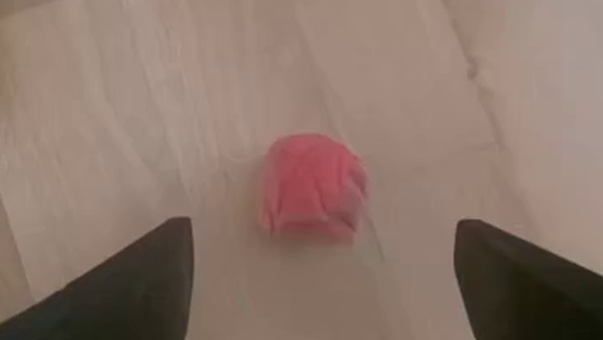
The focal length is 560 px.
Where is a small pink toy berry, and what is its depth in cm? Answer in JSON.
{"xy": [313, 187], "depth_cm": 14.7}
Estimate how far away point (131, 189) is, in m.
0.16
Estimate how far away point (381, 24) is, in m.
0.18
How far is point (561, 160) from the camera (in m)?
0.18
